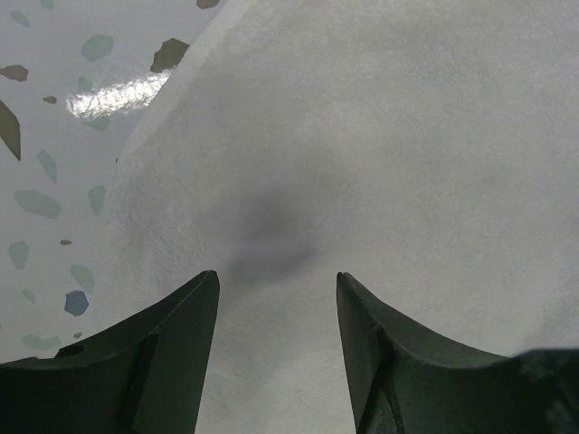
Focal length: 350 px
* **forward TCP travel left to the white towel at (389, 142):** 57 millimetres
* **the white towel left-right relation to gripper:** right
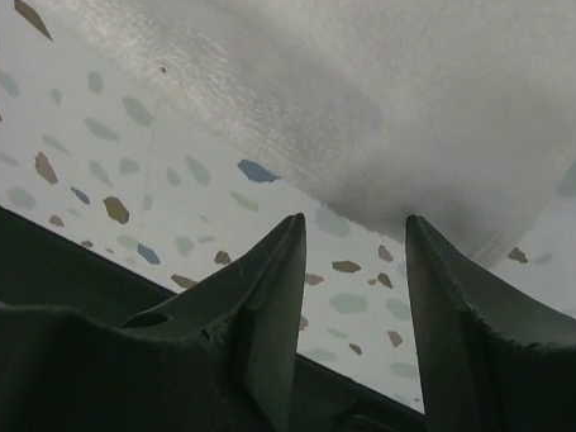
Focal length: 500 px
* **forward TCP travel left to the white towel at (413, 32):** 46 millimetres
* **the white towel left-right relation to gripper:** right
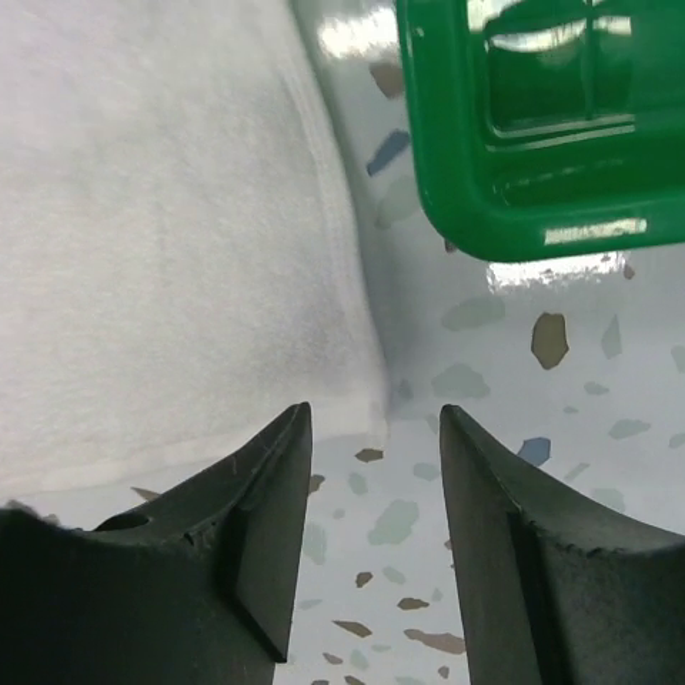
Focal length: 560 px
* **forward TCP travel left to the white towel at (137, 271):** 58 millimetres
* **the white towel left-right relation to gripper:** left
